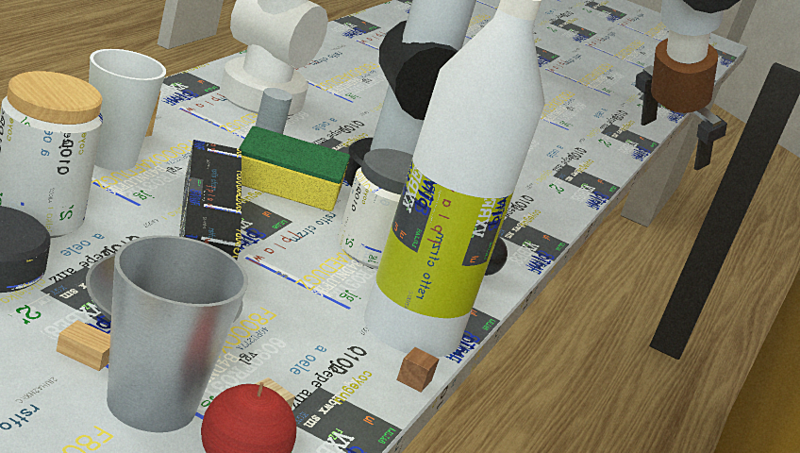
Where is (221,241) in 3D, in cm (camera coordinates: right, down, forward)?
(-15.1, 1.2, 102.0)

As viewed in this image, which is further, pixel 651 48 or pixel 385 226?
pixel 651 48

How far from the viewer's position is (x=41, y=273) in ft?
3.137

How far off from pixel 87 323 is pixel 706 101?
2.305 ft

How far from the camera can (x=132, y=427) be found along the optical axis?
834 millimetres

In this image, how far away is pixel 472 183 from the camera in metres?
0.950

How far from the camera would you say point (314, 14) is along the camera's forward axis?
1.367 meters

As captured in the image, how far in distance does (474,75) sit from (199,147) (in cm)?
35.1

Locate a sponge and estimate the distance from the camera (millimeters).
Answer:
(292, 168), 1200 millimeters

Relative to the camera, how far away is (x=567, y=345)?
272.0 centimetres

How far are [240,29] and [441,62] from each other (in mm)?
288

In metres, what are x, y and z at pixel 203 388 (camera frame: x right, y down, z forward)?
(-0.137, 0.113, 0.841)

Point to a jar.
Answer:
(49, 147)

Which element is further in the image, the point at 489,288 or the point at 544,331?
the point at 544,331

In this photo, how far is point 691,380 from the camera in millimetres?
2736

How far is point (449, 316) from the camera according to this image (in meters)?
1.009

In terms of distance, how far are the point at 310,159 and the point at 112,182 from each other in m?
0.200

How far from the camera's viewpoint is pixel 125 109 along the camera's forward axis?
3.715 ft

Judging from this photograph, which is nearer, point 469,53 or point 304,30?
point 469,53
